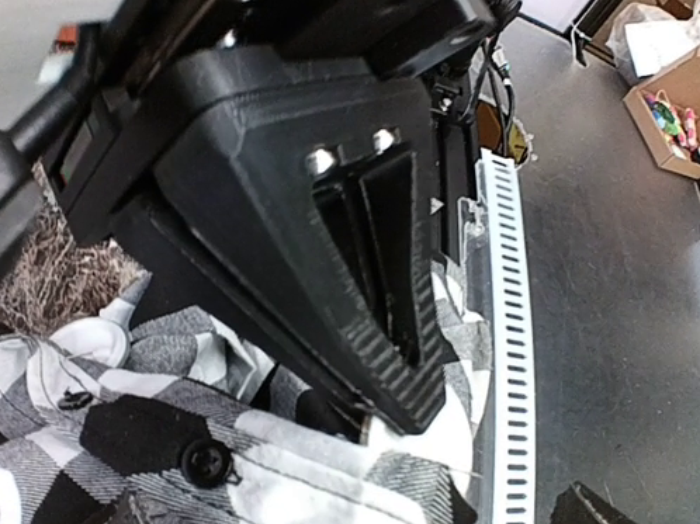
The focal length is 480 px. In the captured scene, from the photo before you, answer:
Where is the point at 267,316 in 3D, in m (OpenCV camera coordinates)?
(-0.016, 0.011, 0.092)

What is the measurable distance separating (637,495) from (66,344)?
434mm

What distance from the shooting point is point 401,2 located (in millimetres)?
76

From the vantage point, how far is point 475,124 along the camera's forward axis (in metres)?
0.467

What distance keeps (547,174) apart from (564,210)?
0.140ft

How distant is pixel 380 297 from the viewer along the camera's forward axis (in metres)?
0.111

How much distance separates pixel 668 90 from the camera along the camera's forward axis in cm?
58.9

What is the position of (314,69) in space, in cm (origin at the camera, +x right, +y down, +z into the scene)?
(-0.6, -3.4, 8.2)

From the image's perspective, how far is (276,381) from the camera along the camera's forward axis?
0.212 meters

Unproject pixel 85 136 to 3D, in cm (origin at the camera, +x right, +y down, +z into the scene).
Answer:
(-5.5, -2.6, 8.7)

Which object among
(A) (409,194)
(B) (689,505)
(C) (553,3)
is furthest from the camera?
(C) (553,3)

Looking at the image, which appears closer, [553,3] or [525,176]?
[525,176]

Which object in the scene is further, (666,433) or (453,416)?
(666,433)

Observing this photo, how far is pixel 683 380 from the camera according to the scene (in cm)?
41.2

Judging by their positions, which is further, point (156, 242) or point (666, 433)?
point (666, 433)

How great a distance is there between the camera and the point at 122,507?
0.081m

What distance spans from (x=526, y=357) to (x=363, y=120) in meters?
0.320

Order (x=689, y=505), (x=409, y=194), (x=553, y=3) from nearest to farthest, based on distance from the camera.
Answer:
(x=409, y=194), (x=689, y=505), (x=553, y=3)

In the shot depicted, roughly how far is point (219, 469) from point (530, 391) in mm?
307

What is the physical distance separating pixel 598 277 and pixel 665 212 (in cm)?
20.6

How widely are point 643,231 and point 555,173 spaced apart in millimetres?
135

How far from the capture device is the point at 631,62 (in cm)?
58.8

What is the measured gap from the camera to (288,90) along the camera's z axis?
2.95 inches
